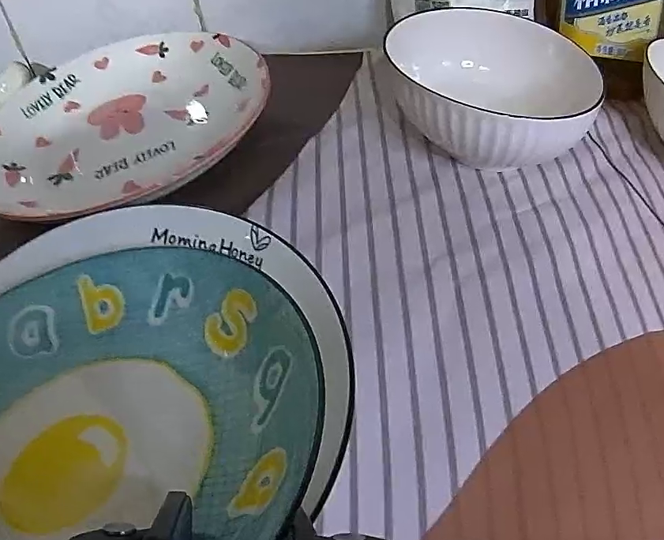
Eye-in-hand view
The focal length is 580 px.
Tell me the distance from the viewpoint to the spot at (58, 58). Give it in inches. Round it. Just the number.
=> 17
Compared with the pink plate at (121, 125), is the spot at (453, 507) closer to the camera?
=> Yes
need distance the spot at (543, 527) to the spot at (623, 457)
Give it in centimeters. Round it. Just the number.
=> 5
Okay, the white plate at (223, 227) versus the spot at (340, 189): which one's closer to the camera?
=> white plate at (223, 227)
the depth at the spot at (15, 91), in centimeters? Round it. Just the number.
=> 40
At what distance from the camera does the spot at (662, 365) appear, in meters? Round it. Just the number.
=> 0.23
